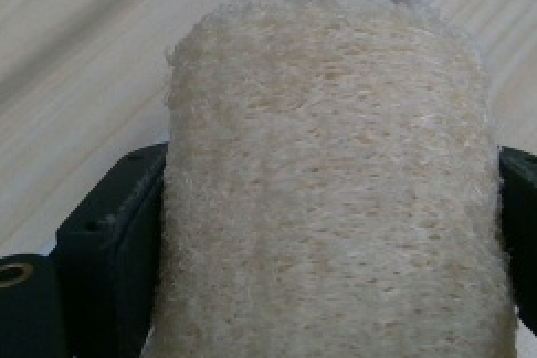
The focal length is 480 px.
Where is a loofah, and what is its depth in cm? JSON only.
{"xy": [334, 303], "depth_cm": 5.4}
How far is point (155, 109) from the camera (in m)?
0.151
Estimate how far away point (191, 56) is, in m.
0.069
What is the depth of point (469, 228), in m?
0.060
